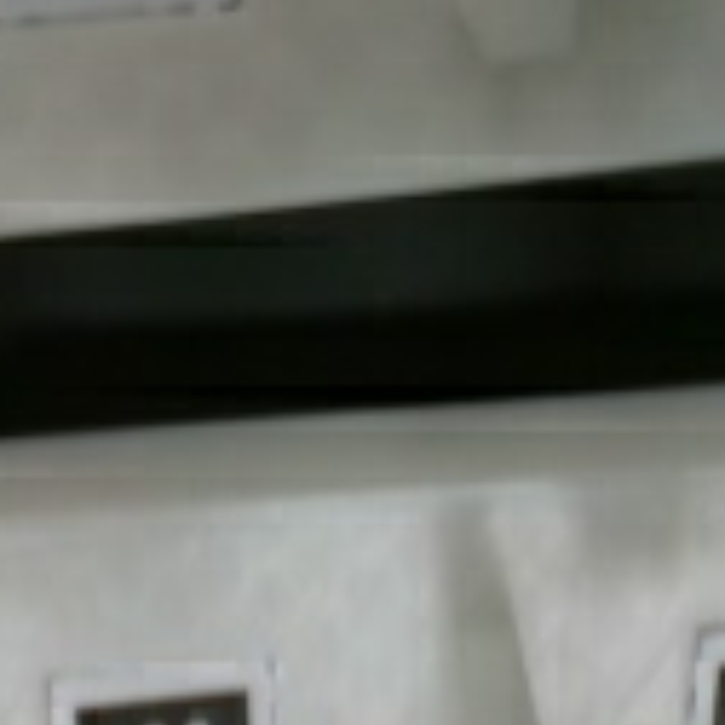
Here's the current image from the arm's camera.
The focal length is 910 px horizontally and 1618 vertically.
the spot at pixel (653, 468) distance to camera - 4.0 in
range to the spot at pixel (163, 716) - 4.1 in
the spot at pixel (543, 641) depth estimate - 4.1 in
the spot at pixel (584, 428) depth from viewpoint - 4.2 in
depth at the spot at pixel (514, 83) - 3.6 in
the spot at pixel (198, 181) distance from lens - 3.6 in
